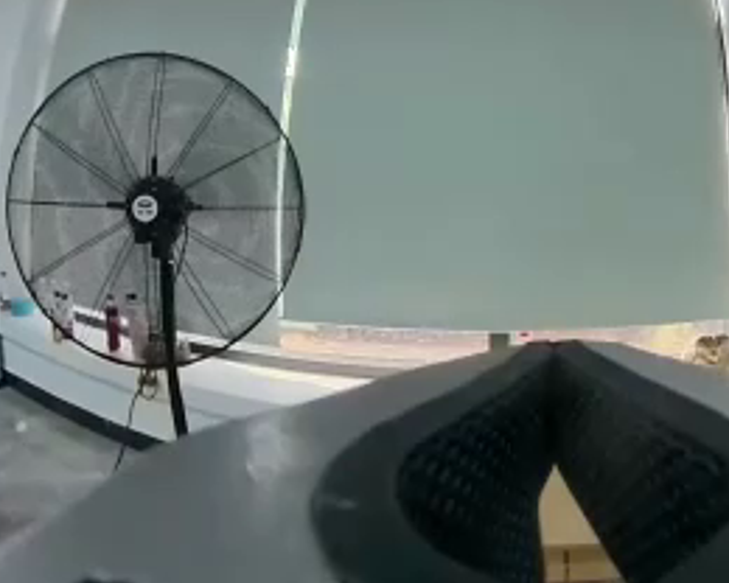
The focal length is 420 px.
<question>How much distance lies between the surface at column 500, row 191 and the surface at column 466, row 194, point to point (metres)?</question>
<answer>0.12</answer>
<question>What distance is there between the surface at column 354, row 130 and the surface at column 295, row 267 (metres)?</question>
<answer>0.56</answer>
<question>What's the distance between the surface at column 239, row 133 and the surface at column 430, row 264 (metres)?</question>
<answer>0.76</answer>
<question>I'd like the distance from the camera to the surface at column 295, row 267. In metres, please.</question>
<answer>1.72</answer>
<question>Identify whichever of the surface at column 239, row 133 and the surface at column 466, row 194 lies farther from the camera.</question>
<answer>surface at column 466, row 194</answer>
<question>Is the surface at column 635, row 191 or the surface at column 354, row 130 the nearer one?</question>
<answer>surface at column 635, row 191</answer>
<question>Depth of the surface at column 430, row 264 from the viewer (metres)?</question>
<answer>1.54</answer>
